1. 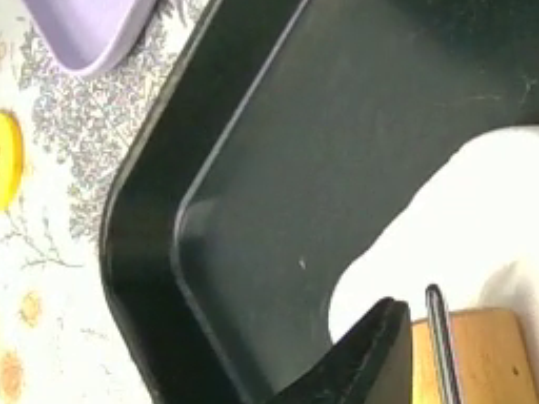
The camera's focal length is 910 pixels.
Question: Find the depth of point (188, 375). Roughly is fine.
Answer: 35 centimeters.

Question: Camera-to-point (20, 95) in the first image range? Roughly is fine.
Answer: 49 centimeters.

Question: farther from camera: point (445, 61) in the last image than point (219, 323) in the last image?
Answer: No.

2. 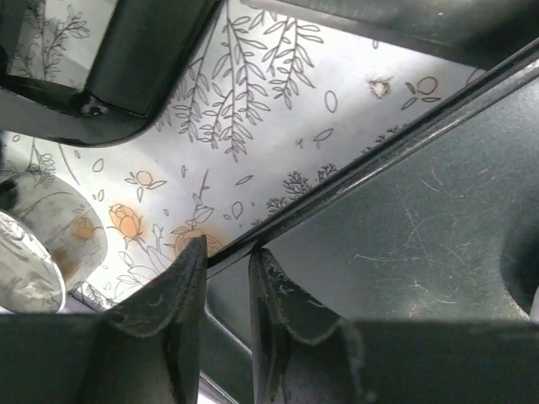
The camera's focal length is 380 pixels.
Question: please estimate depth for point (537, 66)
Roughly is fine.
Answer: 11 centimeters.

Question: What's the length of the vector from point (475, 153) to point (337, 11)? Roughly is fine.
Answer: 6 centimeters.

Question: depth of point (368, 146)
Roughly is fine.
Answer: 13 centimeters.

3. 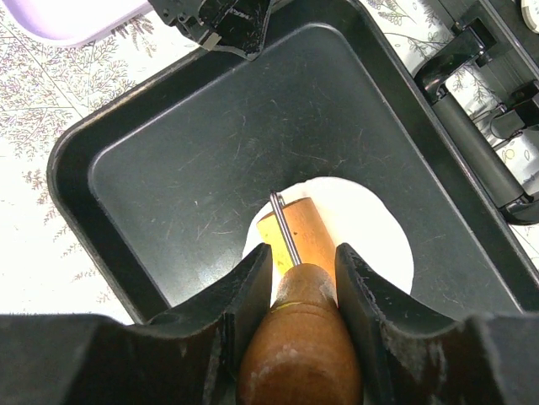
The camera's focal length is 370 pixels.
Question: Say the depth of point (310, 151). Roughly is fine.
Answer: 26 centimeters.

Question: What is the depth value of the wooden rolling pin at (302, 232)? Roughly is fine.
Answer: 22 centimeters.

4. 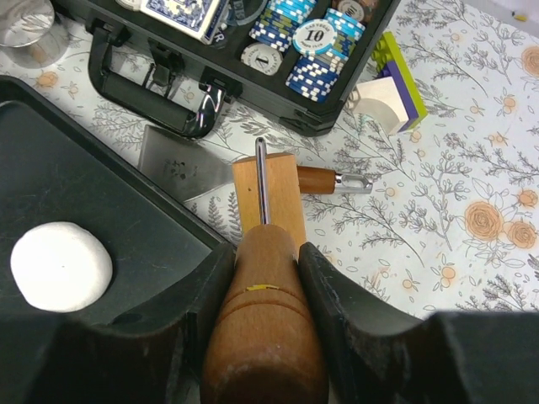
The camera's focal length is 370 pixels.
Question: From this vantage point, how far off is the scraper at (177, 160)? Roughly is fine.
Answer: 35 centimeters.

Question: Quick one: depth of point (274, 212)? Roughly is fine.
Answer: 21 centimeters.

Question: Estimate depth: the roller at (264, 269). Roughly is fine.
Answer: 11 centimeters.

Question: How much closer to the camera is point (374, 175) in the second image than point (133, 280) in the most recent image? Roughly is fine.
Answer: 19 centimeters.

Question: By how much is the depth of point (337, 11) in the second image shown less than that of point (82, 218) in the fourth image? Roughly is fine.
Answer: 22 centimeters.

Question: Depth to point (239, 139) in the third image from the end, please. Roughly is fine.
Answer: 14 centimeters.

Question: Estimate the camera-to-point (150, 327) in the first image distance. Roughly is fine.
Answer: 37 centimeters.

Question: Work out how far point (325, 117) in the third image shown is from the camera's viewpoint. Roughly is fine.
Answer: 26 centimeters.

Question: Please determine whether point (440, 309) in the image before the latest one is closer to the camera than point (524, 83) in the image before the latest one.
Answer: No.

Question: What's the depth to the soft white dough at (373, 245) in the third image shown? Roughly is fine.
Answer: 25 centimeters.

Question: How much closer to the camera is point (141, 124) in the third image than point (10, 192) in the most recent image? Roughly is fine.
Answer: 7 centimeters.

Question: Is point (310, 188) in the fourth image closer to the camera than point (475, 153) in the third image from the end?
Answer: No.

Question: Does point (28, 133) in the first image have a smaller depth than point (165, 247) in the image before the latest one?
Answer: No.

